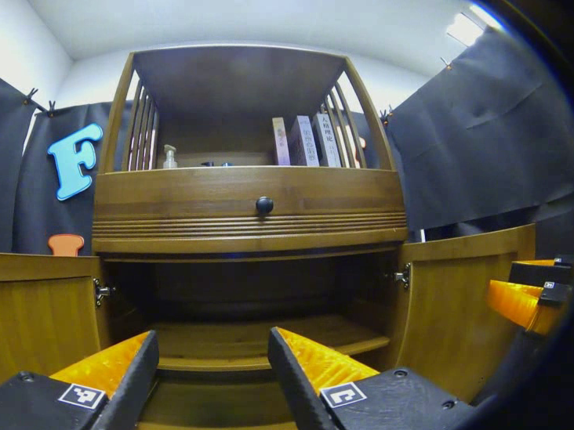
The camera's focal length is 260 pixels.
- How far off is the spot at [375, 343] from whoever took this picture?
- Its depth is about 389 millimeters.
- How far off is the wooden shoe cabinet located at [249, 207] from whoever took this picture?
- Its depth is about 356 millimeters.
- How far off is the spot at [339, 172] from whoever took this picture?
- Its depth is about 407 millimeters.
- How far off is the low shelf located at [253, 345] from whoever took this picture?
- Its depth is about 423 millimeters.
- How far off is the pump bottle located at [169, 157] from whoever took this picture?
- Its depth is about 621 millimeters.
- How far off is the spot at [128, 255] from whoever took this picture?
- Its depth is about 298 millimeters.
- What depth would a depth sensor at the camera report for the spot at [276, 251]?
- It's 355 millimeters away.
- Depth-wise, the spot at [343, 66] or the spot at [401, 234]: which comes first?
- Closer: the spot at [401, 234]
